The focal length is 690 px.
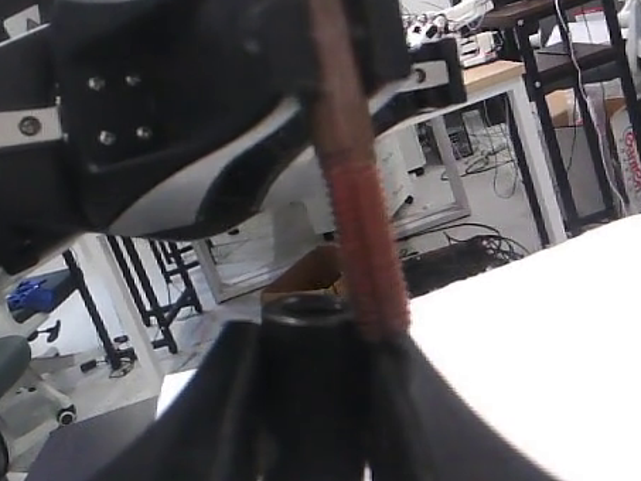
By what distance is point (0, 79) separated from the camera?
0.531 feet

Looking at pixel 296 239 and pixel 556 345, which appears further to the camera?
pixel 296 239

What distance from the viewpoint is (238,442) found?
9.0cm

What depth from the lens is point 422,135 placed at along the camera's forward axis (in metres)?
3.468

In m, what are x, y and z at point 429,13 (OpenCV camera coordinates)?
(0.318, -0.661, 1.979)

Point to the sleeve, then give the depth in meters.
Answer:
(312, 425), 0.106 meters

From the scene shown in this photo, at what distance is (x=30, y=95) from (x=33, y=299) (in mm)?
2416

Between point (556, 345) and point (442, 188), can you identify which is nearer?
point (556, 345)

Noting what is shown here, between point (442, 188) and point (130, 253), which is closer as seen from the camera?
point (130, 253)

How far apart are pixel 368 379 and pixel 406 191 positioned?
3.229 m

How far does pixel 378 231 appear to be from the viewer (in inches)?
4.12

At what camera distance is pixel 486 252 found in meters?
2.064

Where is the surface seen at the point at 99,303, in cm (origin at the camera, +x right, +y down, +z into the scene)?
(-84.5, 23.9, 268.3)

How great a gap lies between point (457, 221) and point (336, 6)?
8.994 feet

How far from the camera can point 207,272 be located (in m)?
3.048

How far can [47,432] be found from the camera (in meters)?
2.319

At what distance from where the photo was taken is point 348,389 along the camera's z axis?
0.106 metres

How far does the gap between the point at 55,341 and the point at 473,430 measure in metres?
2.869
